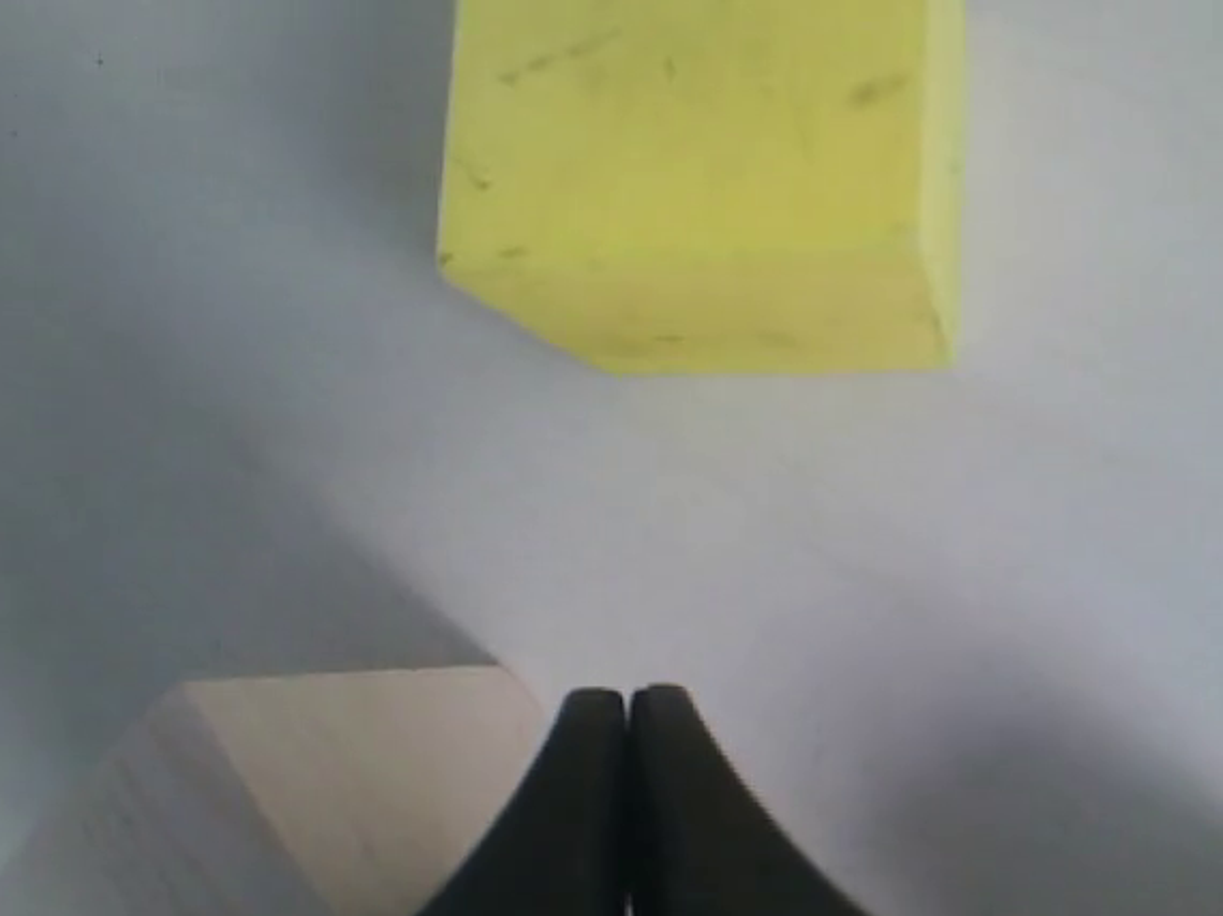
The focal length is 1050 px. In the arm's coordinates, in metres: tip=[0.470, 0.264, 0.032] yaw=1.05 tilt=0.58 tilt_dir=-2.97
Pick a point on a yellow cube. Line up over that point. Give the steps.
Yellow cube: pixel (691, 183)
Going straight down, the gripper lands at: (752, 707)
Offset right in the picture ≈ 0.007 m (measured parallel to the ground, though from here the point appears left of the landing spot)
Offset up in the picture ≈ 0.068 m
Picture right, in the arm's axes = (cos(yaw), sin(yaw)) = (cos(1.05), sin(1.05)) = (0.498, 0.867)
Picture up, in the arm's axes = (-sin(yaw), cos(yaw)) = (-0.867, 0.498)
Move = offset right × picture right + offset up × picture up = 0.007 × (0.498, 0.867) + 0.068 × (-0.867, 0.498) = (-0.055, 0.040) m
New position = tip + move = (0.470, 0.264) + (-0.055, 0.040) = (0.415, 0.304) m
Distance to move = √((-0.055)² + 0.040²) = 0.068 m
Lined up to begin with (within 0.02 m)? 0.068 ≥ 0.02, so no
